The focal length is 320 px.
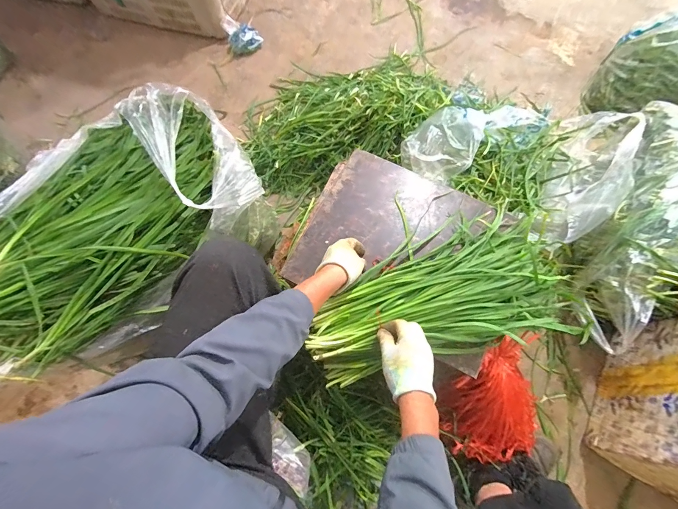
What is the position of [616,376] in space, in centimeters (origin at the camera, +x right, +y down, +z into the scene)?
(70.0, 30.6, 80.7)

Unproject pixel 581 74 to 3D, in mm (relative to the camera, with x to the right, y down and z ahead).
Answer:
(945, -702, 1246)

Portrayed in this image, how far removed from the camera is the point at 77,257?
539 mm

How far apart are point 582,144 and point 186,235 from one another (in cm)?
109.8

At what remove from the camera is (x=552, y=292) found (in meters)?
0.635

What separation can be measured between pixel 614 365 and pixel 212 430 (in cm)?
98.2

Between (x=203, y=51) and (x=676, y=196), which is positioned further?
(x=203, y=51)

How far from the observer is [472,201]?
74.4 cm

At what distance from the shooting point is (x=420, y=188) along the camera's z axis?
2.481 ft

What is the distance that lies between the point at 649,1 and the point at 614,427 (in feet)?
5.718

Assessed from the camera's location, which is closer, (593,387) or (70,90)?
(593,387)

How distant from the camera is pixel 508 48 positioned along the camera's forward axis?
1286 millimetres

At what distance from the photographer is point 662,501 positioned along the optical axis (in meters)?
0.748

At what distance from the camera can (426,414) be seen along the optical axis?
44.2 cm

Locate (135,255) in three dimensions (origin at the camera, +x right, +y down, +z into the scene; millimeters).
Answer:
(-359, 1, 566)

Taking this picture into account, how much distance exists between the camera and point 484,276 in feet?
2.011

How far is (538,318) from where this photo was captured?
616mm

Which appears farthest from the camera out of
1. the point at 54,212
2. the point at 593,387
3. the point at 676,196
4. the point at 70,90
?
the point at 70,90

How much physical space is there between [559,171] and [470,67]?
59.0 cm

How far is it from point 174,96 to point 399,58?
3.390 feet

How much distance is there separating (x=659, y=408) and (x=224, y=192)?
3.139 ft

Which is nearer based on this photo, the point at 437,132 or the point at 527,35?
the point at 437,132

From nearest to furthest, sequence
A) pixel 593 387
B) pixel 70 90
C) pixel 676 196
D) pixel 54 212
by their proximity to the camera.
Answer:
pixel 54 212 < pixel 676 196 < pixel 593 387 < pixel 70 90
